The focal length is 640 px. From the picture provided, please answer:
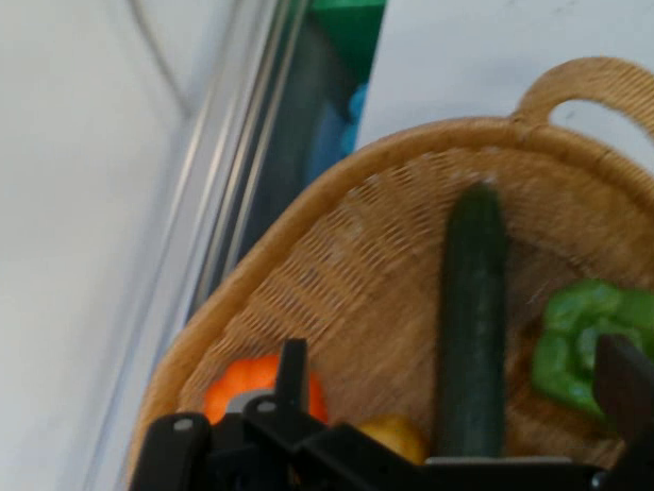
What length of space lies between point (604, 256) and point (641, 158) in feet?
0.239

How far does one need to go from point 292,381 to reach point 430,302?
281mm

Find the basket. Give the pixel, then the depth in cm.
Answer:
(338, 267), 44.0 cm

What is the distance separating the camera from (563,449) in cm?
35.6

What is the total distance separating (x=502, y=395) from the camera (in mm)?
346

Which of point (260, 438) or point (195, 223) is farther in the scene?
point (195, 223)

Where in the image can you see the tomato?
(237, 391)

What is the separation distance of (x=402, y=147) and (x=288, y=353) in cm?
25.0

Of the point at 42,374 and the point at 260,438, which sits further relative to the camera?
the point at 42,374

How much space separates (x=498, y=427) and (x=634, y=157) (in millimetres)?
192

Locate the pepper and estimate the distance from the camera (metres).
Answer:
(572, 345), 0.311 metres

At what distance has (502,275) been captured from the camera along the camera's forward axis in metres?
0.377

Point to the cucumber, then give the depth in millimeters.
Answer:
(473, 318), 361 millimeters

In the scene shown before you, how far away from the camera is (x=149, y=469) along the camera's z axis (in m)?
0.108

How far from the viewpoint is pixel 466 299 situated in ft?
1.206

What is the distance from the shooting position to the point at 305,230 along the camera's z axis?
0.415 m

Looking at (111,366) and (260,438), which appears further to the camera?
(111,366)

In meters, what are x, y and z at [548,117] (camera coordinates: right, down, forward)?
(0.121, -0.070, 0.353)

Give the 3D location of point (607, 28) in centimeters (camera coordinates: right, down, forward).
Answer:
(19.0, -14.8, 44.0)

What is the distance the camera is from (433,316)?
0.413 meters

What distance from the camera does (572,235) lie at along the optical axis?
1.268ft
